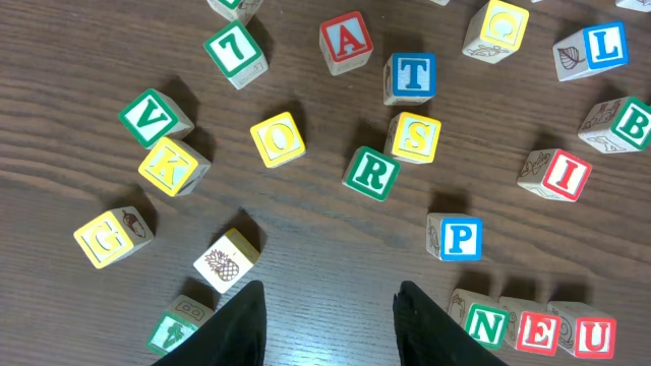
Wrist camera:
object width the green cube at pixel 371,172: 3 cm
